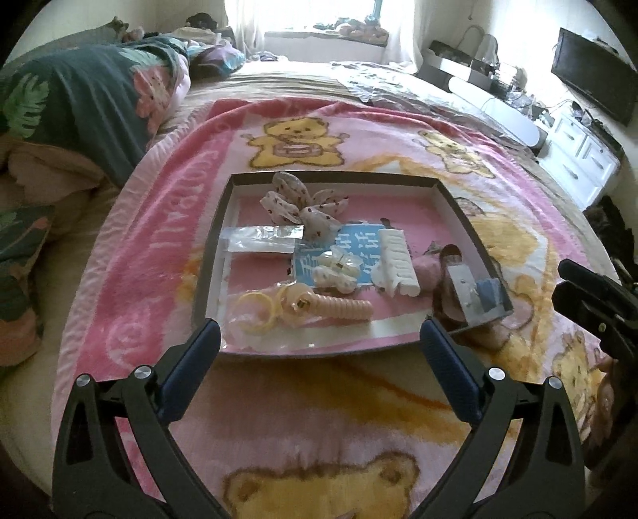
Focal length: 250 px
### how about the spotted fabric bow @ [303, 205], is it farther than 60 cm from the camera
no

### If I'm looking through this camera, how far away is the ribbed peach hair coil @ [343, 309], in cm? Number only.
20.4

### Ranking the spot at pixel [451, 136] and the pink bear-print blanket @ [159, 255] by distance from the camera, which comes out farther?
spot at pixel [451, 136]

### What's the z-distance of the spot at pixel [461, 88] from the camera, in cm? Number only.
154.9

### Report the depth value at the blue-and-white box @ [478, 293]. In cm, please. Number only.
20.1

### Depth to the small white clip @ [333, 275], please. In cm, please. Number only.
22.1

